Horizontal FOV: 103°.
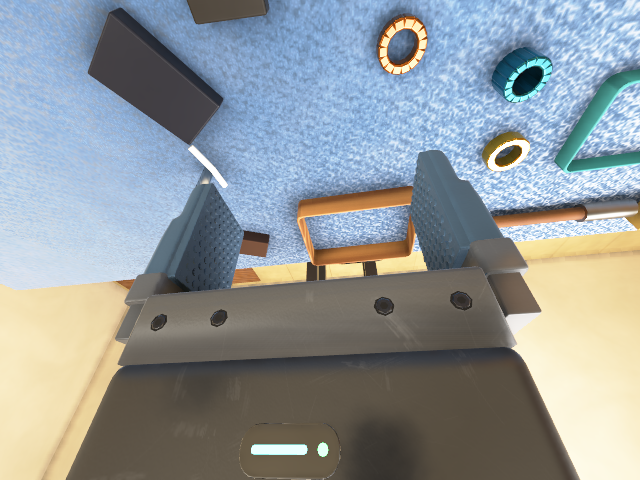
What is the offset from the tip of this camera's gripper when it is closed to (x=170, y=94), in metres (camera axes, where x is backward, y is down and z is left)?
(-0.097, -0.109, 0.132)

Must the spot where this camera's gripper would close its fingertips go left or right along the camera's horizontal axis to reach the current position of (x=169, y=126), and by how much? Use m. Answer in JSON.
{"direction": "left", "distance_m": 0.147}

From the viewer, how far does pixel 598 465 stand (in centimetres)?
112.0

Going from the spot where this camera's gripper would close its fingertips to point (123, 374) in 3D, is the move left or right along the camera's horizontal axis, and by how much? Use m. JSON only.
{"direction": "left", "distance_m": 0.047}

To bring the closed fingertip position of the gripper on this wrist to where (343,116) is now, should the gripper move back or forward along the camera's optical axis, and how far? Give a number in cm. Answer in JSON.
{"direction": "forward", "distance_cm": 13.0}

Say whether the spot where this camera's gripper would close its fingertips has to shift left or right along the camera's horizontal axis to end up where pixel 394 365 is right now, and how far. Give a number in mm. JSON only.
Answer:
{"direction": "right", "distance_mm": 17}

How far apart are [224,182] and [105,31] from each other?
148mm

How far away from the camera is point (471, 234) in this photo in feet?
0.254

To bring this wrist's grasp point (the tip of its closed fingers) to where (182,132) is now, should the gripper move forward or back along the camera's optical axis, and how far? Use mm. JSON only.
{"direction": "forward", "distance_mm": 124}

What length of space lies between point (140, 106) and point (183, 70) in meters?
0.056

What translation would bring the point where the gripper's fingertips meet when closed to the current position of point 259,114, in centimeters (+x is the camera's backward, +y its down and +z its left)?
(-12.9, -10.6, 6.0)

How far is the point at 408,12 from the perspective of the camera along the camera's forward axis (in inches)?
7.77

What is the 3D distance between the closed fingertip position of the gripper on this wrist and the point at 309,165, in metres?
0.190

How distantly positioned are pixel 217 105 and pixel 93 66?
0.320 ft

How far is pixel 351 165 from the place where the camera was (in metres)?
0.306

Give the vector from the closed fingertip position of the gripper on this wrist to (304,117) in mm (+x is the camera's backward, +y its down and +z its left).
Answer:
(-131, -105, 15)

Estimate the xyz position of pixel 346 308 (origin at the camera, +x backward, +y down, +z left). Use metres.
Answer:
(-0.063, 0.017, -0.007)

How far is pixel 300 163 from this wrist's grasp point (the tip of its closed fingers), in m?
0.189

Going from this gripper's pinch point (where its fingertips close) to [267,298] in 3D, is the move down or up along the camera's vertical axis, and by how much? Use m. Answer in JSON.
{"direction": "down", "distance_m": 0.037}

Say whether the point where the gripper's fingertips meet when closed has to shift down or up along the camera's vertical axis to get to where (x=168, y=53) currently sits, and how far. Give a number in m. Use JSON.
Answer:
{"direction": "up", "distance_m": 0.134}
